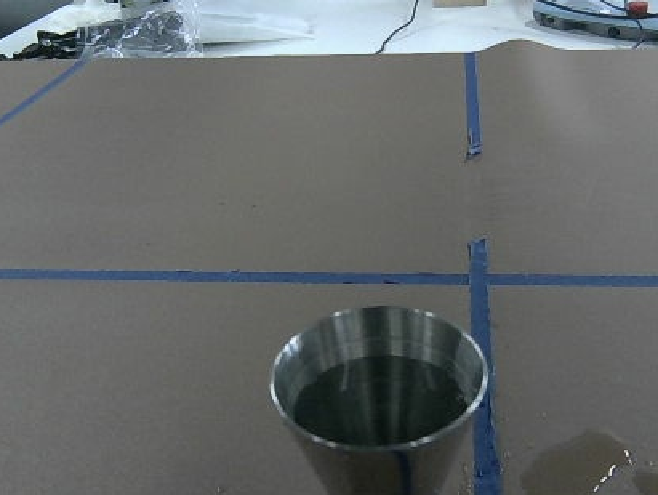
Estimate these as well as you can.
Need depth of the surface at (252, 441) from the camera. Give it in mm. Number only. 310
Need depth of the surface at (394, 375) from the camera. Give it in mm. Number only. 176
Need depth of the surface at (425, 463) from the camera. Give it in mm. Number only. 151
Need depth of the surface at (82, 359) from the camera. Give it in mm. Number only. 367
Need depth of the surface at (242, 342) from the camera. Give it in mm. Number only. 366
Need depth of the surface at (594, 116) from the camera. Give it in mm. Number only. 568
